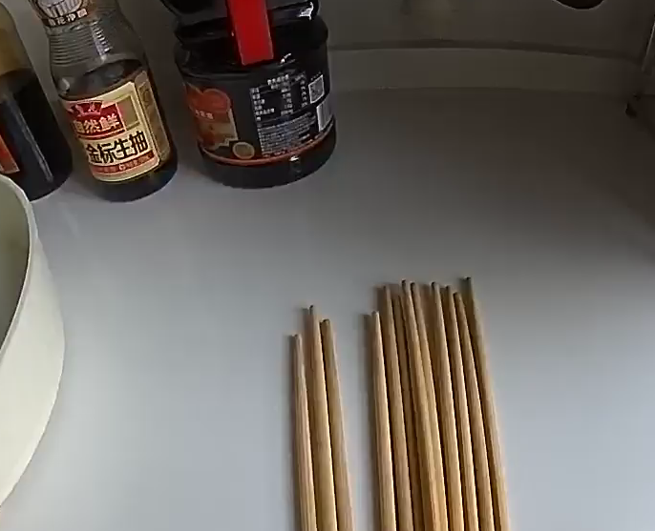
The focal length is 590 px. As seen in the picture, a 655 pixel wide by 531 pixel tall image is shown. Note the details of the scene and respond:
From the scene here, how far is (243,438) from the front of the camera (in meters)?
0.29

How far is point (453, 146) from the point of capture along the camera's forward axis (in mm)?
442

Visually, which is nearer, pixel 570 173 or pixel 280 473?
pixel 280 473

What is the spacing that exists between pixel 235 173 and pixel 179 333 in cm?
12.9

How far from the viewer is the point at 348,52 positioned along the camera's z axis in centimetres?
48.1

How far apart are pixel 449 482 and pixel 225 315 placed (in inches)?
6.41

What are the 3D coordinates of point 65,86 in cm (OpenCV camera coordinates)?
(-17.0, -12.9, 35.4)

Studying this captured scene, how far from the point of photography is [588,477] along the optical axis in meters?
0.26

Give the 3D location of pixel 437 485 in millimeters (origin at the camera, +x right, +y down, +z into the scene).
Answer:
(53, 103, 260)

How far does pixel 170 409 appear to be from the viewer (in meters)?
0.30

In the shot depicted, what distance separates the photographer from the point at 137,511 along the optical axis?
266mm

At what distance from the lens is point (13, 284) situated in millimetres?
350

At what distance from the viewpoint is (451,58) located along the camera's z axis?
1.581 feet

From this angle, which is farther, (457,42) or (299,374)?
(457,42)

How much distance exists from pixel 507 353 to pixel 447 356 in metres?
0.04

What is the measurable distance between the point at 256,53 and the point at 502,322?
0.21m

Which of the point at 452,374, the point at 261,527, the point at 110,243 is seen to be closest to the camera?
the point at 261,527

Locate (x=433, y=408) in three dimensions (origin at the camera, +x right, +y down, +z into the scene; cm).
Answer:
(5.4, 7.2, 28.9)

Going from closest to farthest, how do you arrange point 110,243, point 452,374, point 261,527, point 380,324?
point 261,527 → point 452,374 → point 380,324 → point 110,243

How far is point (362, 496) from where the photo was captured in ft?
0.87

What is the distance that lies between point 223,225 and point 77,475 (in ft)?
0.63

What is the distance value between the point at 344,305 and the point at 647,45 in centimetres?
34.7

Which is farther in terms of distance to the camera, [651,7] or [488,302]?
[651,7]
